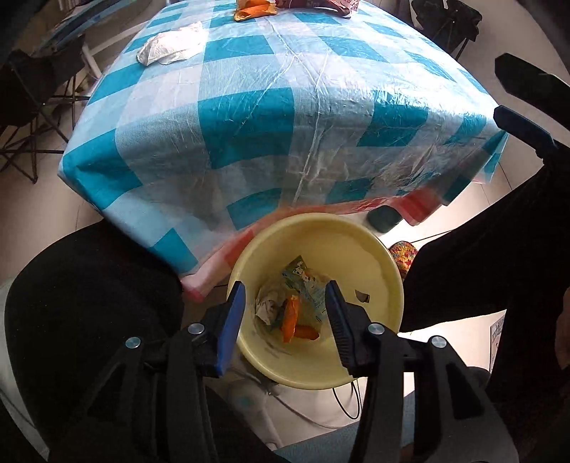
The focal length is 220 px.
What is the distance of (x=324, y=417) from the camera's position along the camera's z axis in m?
0.377

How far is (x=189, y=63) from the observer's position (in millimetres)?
122

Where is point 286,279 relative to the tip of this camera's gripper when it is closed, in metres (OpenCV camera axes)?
(0.007, 0.057, 0.280)

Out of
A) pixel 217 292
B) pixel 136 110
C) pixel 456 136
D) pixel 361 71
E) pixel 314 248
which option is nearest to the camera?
pixel 136 110

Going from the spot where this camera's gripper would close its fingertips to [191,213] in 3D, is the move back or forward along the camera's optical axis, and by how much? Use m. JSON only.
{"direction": "forward", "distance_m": 0.054}

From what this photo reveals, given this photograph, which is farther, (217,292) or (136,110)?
(217,292)

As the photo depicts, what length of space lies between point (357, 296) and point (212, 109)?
36.2cm

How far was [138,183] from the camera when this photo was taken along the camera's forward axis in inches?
5.12

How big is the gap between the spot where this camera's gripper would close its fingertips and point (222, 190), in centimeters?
9.2

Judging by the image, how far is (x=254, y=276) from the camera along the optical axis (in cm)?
31.8

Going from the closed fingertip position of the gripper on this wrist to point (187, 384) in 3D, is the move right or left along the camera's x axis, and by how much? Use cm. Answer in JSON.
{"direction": "left", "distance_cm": 2.7}

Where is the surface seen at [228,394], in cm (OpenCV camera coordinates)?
(-12.1, 36.4, 38.1)

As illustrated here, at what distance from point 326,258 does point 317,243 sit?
0.167 ft

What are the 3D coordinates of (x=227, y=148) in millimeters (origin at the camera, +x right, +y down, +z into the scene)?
(-35, -51, 127)

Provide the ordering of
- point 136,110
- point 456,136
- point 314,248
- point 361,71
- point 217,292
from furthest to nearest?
point 217,292 → point 314,248 → point 456,136 → point 361,71 → point 136,110

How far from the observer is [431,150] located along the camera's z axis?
0.175 metres

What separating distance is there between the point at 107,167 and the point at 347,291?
40.6 centimetres

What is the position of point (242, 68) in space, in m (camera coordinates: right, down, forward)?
(-0.027, -0.109, 0.116)

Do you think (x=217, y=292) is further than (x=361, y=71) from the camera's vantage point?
Yes

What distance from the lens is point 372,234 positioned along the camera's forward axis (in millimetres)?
265

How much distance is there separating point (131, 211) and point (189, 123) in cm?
9.0

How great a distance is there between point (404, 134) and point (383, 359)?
161 mm

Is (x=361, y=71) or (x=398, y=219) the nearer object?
(x=361, y=71)

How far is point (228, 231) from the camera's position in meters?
0.237

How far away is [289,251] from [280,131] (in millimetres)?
257

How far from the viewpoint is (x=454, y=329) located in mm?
463

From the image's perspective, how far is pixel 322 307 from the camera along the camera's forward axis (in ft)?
1.204
